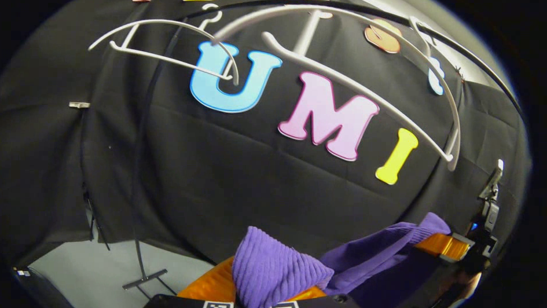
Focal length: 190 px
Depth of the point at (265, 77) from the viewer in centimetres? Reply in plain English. The z-distance from the camera to the point at (265, 77) is 60.5 cm.
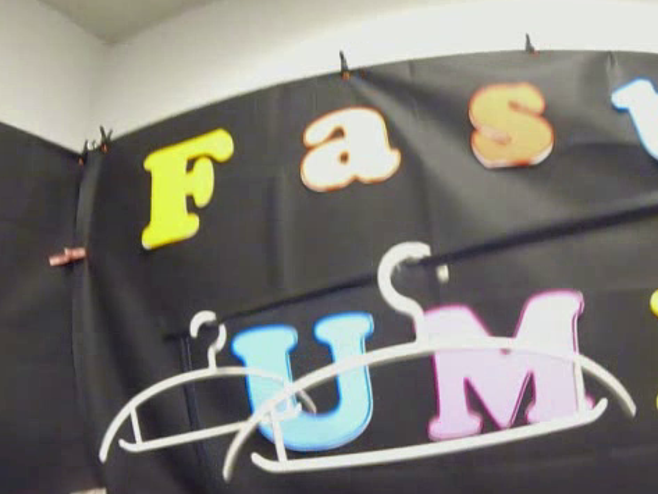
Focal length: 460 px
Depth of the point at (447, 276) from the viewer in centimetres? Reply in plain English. The z-distance from the camera to the point at (447, 276) is 85.7 cm.
